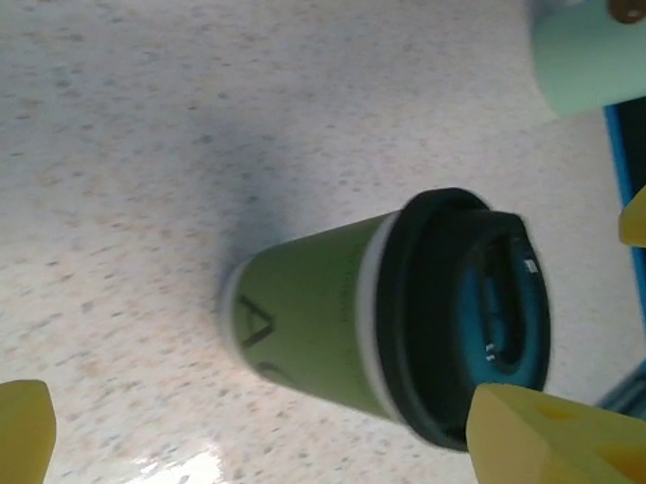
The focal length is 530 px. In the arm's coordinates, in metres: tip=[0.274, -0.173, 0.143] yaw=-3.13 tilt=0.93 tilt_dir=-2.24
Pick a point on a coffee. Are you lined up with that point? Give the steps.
Coffee: at (335, 327)
Going straight down, the gripper lands at: (26, 362)
Error right in the image ≈ 0.070 m
Error up in the image ≈ 0.013 m
Image right, in the arm's axes = (cos(yaw), sin(yaw)) = (cos(-3.13), sin(-3.13)) = (-1.000, -0.012)
Image up, in the arm's axes = (-sin(yaw), cos(yaw)) = (0.012, -1.000)
Move = error right · image right + error up · image up = 0.070 · (-1.000, -0.012) + 0.013 · (0.012, -1.000) = (-0.070, -0.014) m
New position = tip + move = (0.274, -0.173) + (-0.070, -0.014) = (0.204, -0.187) m
Distance to move = √((-0.070)² + (-0.014)²) = 0.071 m
Lined up (within 0.02 m)? 0.071 ≥ 0.02, so no
